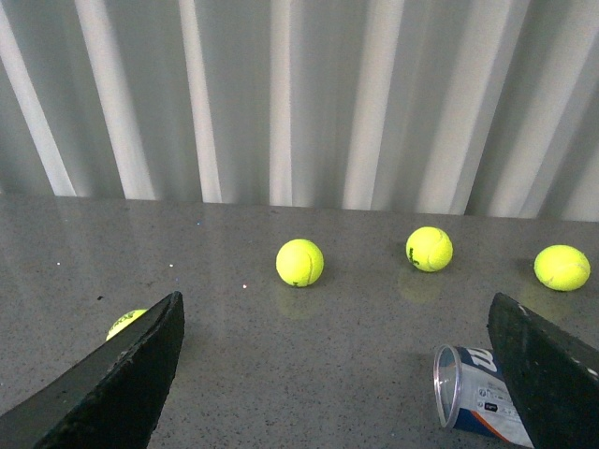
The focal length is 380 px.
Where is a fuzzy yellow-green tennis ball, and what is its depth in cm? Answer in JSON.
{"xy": [562, 268], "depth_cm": 53.0}
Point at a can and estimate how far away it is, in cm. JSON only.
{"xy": [474, 402], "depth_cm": 32.8}
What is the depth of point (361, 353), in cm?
44.0
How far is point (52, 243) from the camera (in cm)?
60.1
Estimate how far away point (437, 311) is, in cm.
50.8
